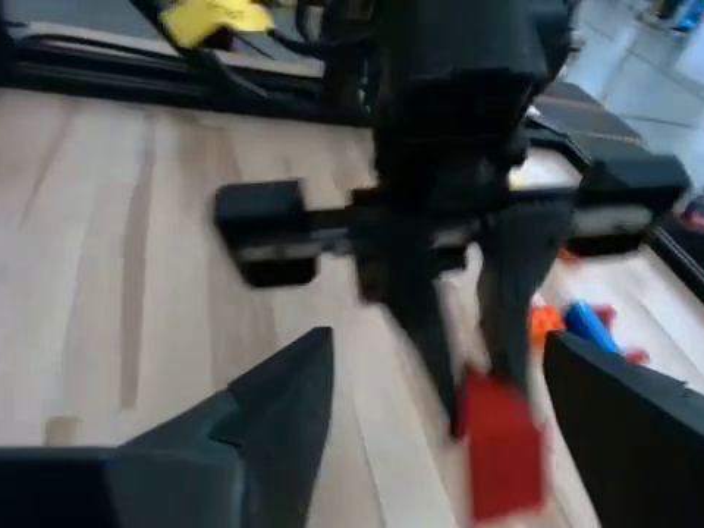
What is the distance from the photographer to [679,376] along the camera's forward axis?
1.376 ft

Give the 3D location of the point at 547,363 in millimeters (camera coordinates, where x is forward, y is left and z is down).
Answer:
(101, -43, 22)

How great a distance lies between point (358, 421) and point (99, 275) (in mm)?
216

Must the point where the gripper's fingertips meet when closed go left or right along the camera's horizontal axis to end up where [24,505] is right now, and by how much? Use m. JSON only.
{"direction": "left", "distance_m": 0.047}

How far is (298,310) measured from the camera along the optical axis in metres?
0.380

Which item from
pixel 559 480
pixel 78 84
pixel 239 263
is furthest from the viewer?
pixel 78 84

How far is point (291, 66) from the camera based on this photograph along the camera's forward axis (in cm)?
70.3

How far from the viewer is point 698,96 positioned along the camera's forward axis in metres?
4.203

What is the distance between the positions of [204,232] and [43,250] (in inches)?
4.48

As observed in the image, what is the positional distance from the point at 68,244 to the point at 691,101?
17.343ft

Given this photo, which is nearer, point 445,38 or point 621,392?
point 621,392

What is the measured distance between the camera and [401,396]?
34.1 cm

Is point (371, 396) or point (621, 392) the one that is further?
point (371, 396)

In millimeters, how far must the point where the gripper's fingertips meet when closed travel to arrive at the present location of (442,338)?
65

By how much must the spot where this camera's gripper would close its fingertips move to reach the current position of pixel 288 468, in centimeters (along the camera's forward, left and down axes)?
(-3.0, 3.2, 1.4)

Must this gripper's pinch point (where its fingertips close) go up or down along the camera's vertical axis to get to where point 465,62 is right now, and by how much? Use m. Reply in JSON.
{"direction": "up", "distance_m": 0.082}

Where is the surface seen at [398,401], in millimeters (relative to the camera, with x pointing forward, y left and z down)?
(337, -33, 97)

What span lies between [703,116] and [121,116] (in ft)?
16.281

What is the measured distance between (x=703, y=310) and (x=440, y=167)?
498 millimetres

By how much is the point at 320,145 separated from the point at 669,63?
5510 millimetres

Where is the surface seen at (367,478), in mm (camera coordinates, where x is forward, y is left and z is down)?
(292, -10, 132)

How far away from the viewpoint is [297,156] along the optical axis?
54.8 cm

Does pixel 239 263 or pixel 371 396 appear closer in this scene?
pixel 239 263

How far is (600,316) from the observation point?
1.367 ft

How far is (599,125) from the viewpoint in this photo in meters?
3.643

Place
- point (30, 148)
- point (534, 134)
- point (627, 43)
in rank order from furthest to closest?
1. point (627, 43)
2. point (534, 134)
3. point (30, 148)

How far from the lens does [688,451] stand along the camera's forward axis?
0.056 m
